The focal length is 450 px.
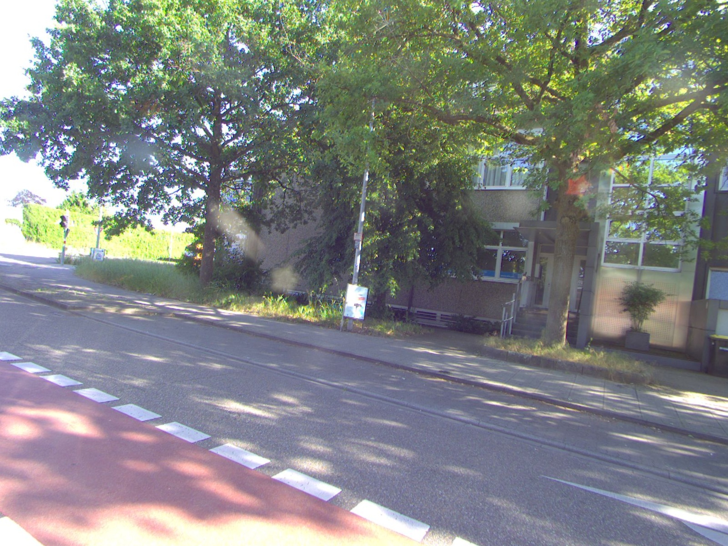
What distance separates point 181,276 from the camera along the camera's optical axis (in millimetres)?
18291

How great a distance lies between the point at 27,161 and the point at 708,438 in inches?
707

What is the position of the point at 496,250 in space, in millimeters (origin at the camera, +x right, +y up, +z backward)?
(5571, 933, -19448)

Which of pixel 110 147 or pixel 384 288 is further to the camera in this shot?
pixel 110 147

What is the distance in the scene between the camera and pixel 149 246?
74.3 m

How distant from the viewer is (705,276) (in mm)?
16466

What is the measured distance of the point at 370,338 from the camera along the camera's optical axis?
37.5ft

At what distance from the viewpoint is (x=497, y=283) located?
19176 mm

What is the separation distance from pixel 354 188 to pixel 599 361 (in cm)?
776

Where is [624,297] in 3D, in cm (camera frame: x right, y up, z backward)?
(946, -88, -1691)

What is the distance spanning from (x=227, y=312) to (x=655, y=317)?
48.3 feet

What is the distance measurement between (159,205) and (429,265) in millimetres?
11903

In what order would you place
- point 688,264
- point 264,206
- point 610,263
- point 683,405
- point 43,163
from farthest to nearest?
point 264,206
point 610,263
point 688,264
point 43,163
point 683,405

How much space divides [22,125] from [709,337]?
19.6m

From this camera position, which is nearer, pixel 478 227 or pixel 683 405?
pixel 683 405

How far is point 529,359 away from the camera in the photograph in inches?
394

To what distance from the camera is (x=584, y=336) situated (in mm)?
14486

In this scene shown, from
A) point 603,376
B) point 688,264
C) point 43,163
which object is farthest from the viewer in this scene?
point 688,264

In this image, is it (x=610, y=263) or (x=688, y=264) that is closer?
(x=688, y=264)

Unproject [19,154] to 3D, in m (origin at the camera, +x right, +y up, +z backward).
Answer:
(-10.23, 3.40, -12.85)

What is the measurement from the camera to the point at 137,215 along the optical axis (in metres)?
18.8

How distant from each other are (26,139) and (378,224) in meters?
11.1

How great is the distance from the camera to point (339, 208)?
1448 cm
